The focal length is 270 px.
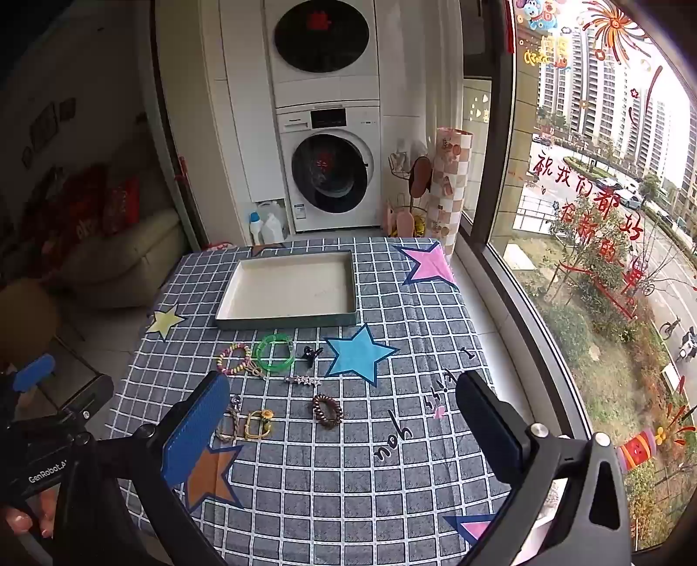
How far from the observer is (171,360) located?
0.480 metres

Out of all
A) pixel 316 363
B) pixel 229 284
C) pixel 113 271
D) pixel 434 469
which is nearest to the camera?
pixel 434 469

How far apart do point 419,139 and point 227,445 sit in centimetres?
159.3

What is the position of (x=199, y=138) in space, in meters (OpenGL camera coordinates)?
(-0.717, 0.803, -1.043)

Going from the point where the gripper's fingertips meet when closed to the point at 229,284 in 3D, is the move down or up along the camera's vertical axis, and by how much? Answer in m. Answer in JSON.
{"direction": "up", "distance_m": 0.067}

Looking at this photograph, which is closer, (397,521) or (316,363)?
(397,521)

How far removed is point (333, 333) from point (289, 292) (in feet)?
0.510

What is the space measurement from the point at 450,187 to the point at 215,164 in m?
1.172

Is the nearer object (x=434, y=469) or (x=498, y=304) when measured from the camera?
(x=434, y=469)

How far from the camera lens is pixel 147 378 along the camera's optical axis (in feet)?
1.460

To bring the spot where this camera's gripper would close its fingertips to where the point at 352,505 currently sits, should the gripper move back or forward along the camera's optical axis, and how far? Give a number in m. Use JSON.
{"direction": "forward", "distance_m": 0.160}

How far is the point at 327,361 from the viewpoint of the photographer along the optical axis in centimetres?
46.9

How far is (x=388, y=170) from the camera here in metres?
1.523

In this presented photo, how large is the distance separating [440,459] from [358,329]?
28.4cm

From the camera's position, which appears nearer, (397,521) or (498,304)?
(397,521)

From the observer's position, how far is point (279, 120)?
4.174 feet

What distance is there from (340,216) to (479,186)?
3.007 ft

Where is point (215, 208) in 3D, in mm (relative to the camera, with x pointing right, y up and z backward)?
(-695, 492, -1318)

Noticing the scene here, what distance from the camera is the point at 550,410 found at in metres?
0.717

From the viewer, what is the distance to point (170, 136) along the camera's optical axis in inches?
39.82

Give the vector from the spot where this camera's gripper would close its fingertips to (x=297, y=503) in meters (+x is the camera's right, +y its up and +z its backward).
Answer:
(-0.063, -0.255, -0.164)

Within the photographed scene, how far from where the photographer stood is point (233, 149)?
130.0cm

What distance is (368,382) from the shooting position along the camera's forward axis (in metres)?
0.433

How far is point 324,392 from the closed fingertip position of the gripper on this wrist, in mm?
321

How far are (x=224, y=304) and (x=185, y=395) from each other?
22.2cm

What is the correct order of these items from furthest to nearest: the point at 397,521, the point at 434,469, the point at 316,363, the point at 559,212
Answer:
the point at 559,212 → the point at 316,363 → the point at 434,469 → the point at 397,521

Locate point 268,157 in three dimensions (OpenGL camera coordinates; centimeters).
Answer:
(-44.6, 86.1, -144.9)
